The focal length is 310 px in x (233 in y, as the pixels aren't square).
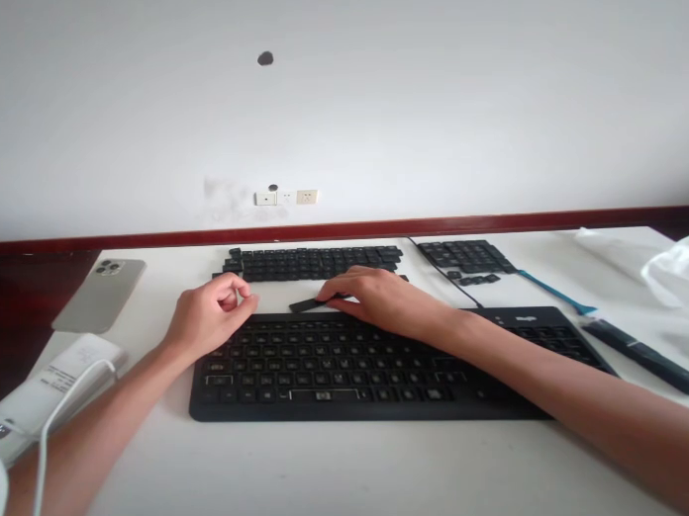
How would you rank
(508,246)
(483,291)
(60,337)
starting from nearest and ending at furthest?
1. (60,337)
2. (483,291)
3. (508,246)

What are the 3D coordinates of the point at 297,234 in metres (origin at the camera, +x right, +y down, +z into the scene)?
(-0.239, -0.158, 1.547)

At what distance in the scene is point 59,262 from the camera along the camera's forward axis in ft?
4.257

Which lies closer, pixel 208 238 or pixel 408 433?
pixel 408 433

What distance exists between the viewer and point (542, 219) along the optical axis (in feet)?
5.626

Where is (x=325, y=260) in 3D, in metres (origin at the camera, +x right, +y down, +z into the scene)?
(-0.030, 0.005, 0.475)

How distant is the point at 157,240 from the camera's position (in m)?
1.337

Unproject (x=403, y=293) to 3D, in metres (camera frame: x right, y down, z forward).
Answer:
(0.055, 0.048, 0.341)

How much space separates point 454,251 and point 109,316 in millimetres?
517

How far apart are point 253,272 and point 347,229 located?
119.3cm

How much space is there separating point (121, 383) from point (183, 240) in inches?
48.01

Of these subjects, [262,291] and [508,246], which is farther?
[508,246]

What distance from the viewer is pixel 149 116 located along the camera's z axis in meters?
1.058

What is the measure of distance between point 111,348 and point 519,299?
506 millimetres

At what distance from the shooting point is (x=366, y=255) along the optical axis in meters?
0.496

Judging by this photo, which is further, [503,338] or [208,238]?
[208,238]

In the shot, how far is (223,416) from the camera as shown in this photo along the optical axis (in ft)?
0.911

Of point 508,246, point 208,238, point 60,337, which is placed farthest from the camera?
point 208,238

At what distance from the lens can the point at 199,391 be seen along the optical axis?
0.286 meters

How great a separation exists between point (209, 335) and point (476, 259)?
406mm

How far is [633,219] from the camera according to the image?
180.1 centimetres

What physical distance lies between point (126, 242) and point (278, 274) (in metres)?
1.361

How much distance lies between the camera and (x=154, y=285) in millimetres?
392
